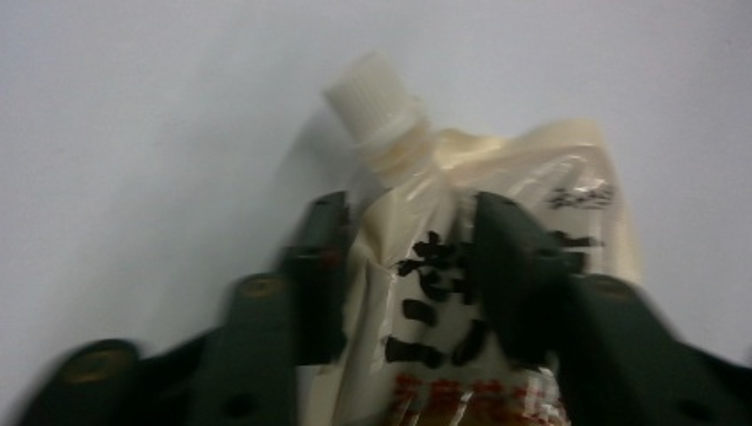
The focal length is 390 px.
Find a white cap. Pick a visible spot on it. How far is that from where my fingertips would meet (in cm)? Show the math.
Where the fingertips would meet: at (409, 238), depth ~ 11.4 cm
White cap: at (376, 109), depth ~ 8.6 cm
Ahead = object depth - fingertip depth = 8.6 - 11.4 = -2.8 cm
Right of the fingertips ~ -0.9 cm
Down from the fingertips ~ -3.1 cm
Distance = sqrt(ahead**2 + right**2 + down**2) = sqrt((-2.8)**2 + (-0.9)**2 + (-3.1)**2) = 4.3 cm
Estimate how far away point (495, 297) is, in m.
0.08
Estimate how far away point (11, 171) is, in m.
0.11
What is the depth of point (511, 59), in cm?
12.4
